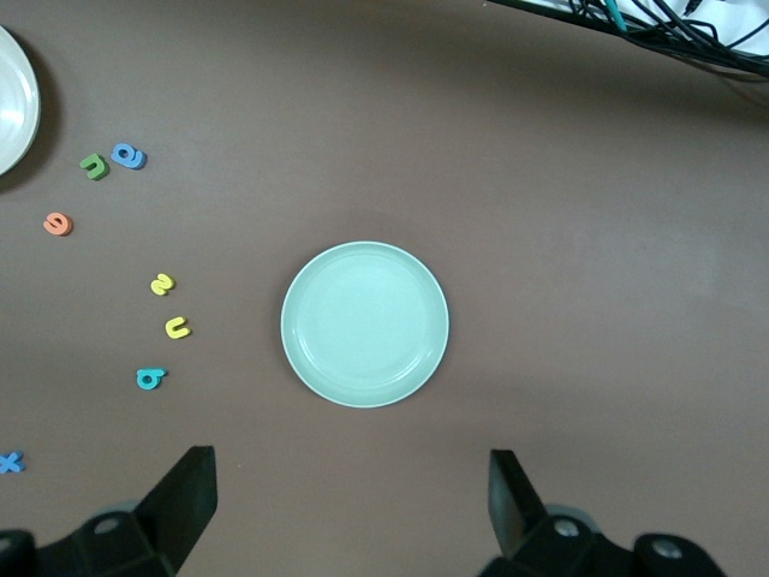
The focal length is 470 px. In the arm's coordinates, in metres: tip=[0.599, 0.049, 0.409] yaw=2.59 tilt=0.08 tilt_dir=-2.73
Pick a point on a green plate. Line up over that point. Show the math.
Green plate: pixel (364, 321)
Spot straight below the gripper: (360, 323)
Offset right in the picture ≈ 0.006 m
Offset up in the picture ≈ 0.002 m
Picture right, in the arm's axes = (cos(yaw), sin(yaw)) = (cos(2.59), sin(2.59)) = (-0.852, 0.524)
Picture up, in the arm's axes = (-sin(yaw), cos(yaw)) = (-0.524, -0.852)
Move = offset right × picture right + offset up × picture up = 0.006 × (-0.852, 0.524) + 0.002 × (-0.524, -0.852) = (-0.006, 0.001) m
Target = tip + move = (0.599, 0.049) + (-0.006, 0.001) = (0.593, 0.050) m
Distance to move = √((-0.006)² + 0.001²) = 0.006 m
Lined up already (within 0.02 m)? 0.006 < 0.02, so yes
